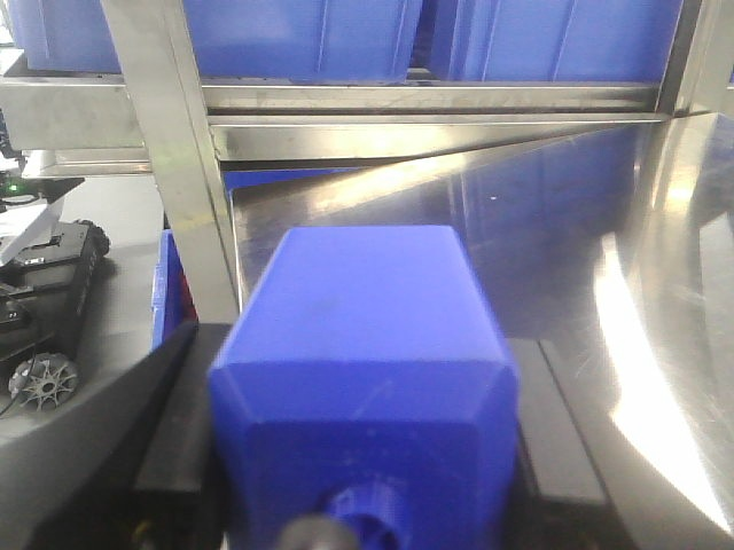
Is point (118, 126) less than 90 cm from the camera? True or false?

True.

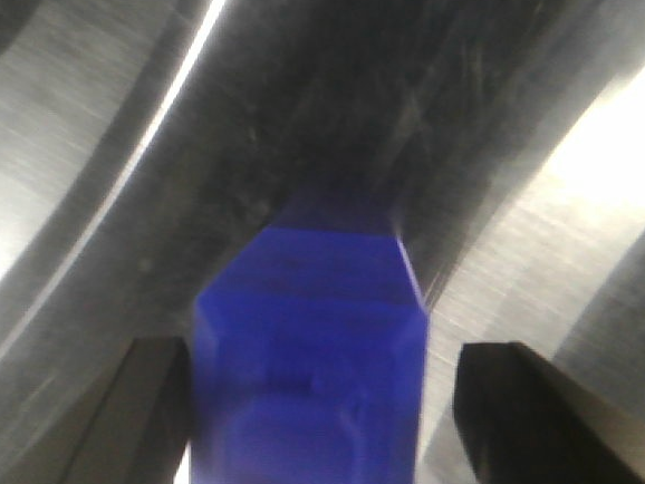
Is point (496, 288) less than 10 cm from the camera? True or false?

False.

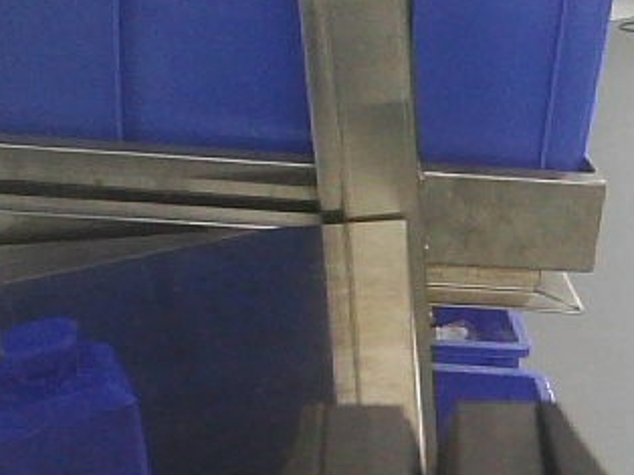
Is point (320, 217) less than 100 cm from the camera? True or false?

True.

